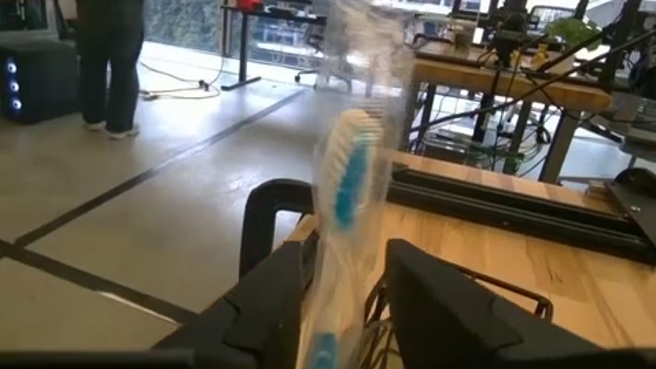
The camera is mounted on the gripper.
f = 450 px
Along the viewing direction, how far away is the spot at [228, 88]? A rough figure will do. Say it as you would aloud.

Four hundred thirty-two centimetres.

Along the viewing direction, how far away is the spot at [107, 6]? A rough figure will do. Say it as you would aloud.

Two hundred fifty-one centimetres.

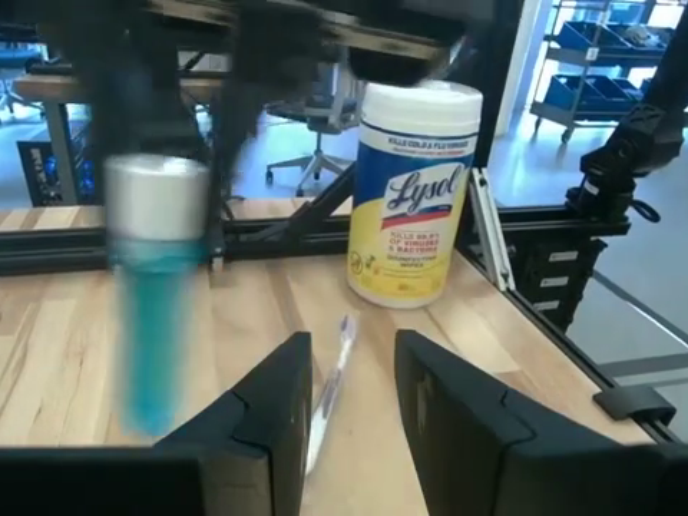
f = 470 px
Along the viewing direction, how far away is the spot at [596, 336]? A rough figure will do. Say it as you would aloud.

One hundred ninety-nine centimetres.

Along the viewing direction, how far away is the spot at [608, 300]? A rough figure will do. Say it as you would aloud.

Two hundred twenty-six centimetres.

